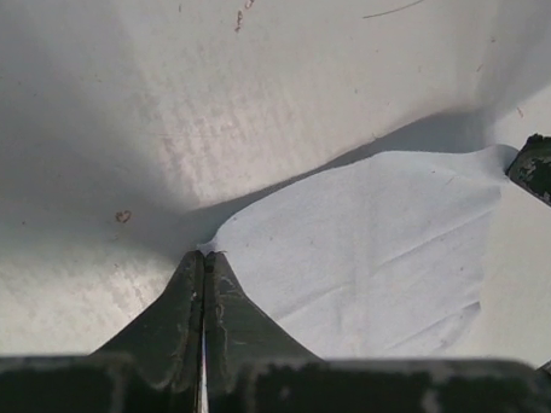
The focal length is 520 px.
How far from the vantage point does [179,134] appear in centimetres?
12.8

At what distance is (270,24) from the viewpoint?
12.6cm

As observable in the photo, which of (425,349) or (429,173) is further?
(425,349)

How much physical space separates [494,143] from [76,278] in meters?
0.151

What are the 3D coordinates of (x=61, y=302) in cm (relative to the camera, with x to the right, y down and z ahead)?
(-5.9, 2.6, 13.6)

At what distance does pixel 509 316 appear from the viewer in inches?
11.08

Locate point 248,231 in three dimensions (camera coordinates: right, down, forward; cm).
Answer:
(-0.9, 0.7, 15.7)

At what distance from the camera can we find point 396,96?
0.159m

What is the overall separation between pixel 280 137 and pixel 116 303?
0.220 feet

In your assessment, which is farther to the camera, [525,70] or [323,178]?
[525,70]

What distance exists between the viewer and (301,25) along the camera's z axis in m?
0.130

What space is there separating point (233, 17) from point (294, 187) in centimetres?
5.6

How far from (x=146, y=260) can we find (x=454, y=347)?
0.183 metres

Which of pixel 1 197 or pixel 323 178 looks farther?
pixel 323 178

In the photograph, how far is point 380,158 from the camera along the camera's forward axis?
0.555ft

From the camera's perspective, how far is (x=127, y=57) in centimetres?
11.1

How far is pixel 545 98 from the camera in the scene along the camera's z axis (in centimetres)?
19.8

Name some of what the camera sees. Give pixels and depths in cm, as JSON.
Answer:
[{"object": "cloth", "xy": [372, 246], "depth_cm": 19.1}]
